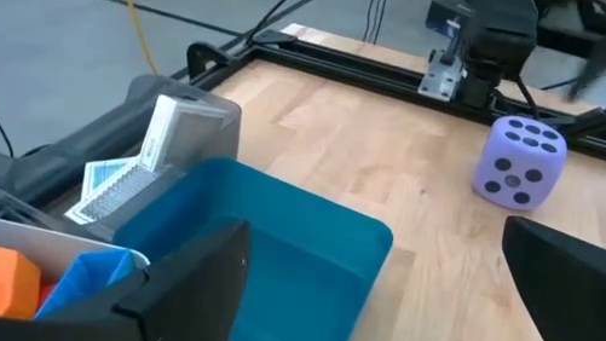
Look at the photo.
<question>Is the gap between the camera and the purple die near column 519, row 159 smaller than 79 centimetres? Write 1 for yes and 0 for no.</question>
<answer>1</answer>
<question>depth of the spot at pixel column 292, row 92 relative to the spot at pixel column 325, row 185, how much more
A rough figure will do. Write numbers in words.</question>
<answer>fifteen centimetres</answer>
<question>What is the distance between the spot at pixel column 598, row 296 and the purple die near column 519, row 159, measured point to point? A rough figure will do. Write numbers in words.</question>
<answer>thirty-seven centimetres</answer>
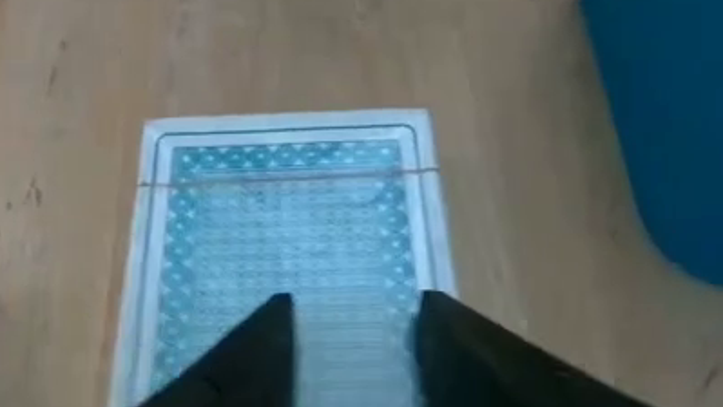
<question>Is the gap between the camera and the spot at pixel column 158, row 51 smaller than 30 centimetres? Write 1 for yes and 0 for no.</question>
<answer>1</answer>
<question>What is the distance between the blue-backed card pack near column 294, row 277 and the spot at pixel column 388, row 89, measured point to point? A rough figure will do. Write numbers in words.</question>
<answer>six centimetres</answer>
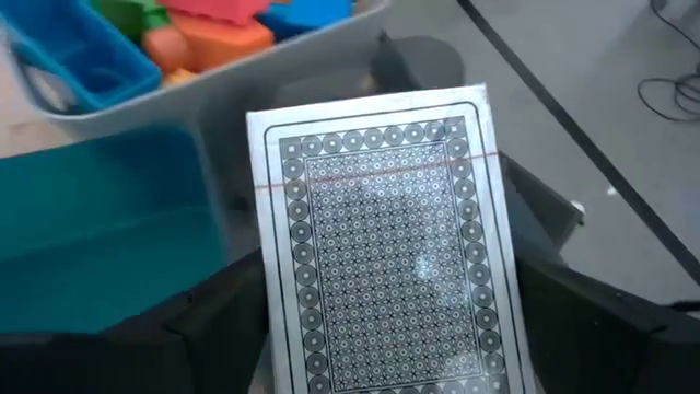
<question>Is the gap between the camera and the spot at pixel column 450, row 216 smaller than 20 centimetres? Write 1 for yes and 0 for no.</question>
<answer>1</answer>
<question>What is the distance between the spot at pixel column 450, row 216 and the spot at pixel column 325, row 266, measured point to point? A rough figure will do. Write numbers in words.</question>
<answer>four centimetres</answer>
